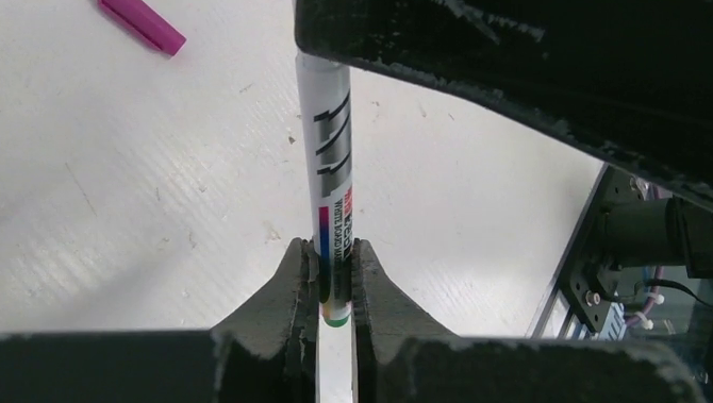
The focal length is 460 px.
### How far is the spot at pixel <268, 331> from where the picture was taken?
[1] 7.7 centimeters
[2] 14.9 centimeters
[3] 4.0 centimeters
1

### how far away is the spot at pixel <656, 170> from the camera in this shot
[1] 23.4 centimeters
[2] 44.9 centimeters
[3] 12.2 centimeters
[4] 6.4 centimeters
4

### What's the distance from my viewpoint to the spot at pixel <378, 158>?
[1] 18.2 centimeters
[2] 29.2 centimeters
2

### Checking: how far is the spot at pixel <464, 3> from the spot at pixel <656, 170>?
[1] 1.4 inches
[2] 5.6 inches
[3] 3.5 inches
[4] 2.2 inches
1

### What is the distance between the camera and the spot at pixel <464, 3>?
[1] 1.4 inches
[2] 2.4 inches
2

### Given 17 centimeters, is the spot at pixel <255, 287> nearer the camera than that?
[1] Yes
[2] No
2

